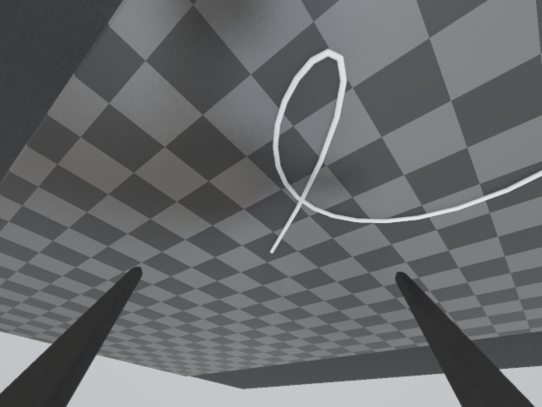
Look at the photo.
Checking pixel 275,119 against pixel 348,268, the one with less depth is pixel 275,119.
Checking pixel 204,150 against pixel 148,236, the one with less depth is pixel 204,150.
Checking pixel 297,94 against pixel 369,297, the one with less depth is pixel 297,94.
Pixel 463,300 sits 39cm from the camera.
